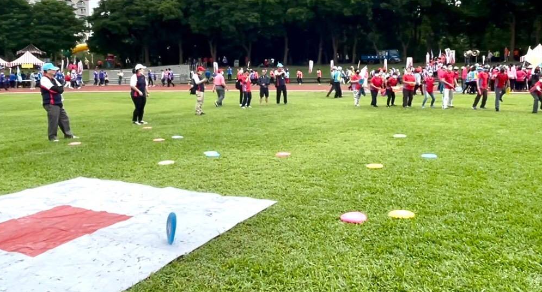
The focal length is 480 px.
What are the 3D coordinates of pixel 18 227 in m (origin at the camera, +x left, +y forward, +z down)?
(2.49, 4.99, 0.79)

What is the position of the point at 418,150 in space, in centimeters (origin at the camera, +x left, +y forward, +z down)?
(-265, 852, 8)

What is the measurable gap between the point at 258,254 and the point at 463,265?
1647 millimetres

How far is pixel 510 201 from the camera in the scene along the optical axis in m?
5.34

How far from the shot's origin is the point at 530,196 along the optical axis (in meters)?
5.49

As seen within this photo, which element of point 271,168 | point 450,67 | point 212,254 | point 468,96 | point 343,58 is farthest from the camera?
point 343,58

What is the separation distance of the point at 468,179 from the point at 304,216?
2.67 m

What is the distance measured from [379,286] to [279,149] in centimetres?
567

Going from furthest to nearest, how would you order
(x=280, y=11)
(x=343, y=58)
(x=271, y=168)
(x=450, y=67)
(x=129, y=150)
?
(x=343, y=58), (x=280, y=11), (x=450, y=67), (x=129, y=150), (x=271, y=168)

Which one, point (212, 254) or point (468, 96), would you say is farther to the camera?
point (468, 96)

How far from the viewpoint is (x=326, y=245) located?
4273 mm

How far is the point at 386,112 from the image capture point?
51.6ft

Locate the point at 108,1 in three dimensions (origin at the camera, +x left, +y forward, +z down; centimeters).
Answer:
(1874, 5532, -1671)

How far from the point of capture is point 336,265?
387cm

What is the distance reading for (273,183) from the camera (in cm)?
648

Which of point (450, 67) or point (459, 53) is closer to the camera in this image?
point (450, 67)

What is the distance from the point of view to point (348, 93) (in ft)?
91.1

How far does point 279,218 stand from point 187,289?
1.61m

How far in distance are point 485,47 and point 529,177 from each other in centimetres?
5548

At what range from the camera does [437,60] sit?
123ft

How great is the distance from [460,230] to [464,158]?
361 centimetres

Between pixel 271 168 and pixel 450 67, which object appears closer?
pixel 271 168

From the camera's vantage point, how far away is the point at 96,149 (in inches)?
377
